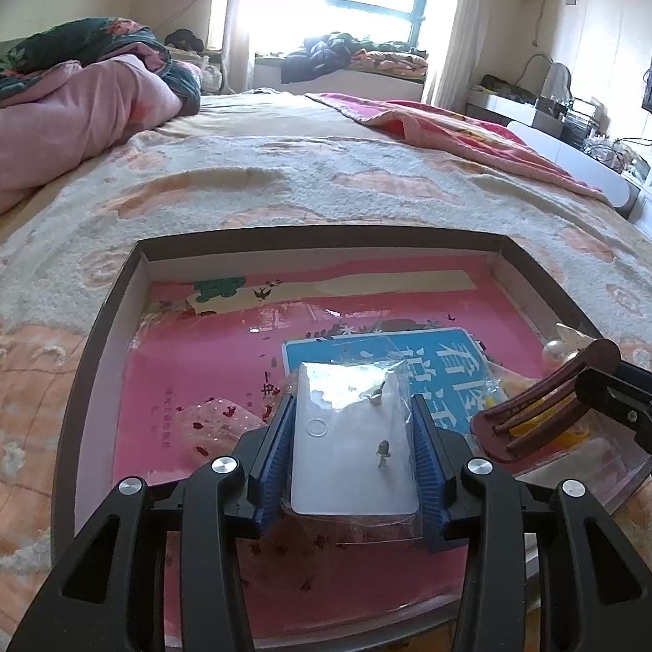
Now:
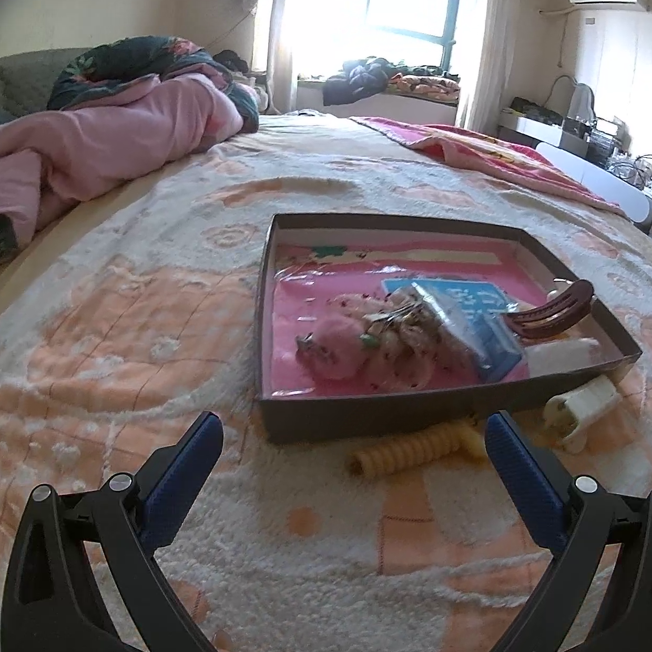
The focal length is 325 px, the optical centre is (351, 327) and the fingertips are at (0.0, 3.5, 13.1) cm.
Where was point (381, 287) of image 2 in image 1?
[281, 359]
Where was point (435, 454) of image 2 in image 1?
out of view
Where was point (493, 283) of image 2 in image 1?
[463, 328]
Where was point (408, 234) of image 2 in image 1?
[340, 253]
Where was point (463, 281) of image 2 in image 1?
[417, 329]
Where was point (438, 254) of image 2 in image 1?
[381, 279]
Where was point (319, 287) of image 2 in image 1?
[186, 364]
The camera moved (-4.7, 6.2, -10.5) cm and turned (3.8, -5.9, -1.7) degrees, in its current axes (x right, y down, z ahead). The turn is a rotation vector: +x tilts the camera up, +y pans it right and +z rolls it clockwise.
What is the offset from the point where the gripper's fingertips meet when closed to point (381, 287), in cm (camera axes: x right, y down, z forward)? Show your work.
Same point in image 1: (281, 359)
Lens distortion: small
Without the rotation = (281, 359) rotated by (-3.8, 5.9, 1.7) degrees = (314, 379)
Parallax in y = 379 - 287 = 92 px
Pixels from centre = 379 - 327 = 52 px
Depth = (focal length * move down - pixels from centre * move ahead) / parallax = (325 * 6.2 - 52 * (-10.5)) / 92 = (2015 - (-546)) / 92 = 2561 / 92 = 27.8 cm
Right of the camera = (x - centre x) * depth / focal length = (381 - 351) * 27.8 / 325 = 2.6 cm
Down from the camera = (y - centre y) * depth / focal length = (287 - 327) * 27.8 / 325 = -3.4 cm
From the fingertips = (right, down, depth) - fingertips = (2.6, -3.4, 27.8) - (0.0, 3.5, 13.1) = (2.6, -6.9, 14.7) cm
Would closing now pinch that exact spot? no
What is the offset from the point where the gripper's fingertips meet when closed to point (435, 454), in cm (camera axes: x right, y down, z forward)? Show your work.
Same point in image 1: out of view, so can't triangulate
Depth by eye: about 15.6 cm
Right of the camera: about 4.4 cm
Down from the camera: about 6.6 cm
From the fingertips = (right, down, depth) - fingertips = (4.4, 6.6, 15.6) - (0.0, 3.5, 13.1) = (4.4, 3.1, 2.5) cm
Would closing now pinch that exact spot? no
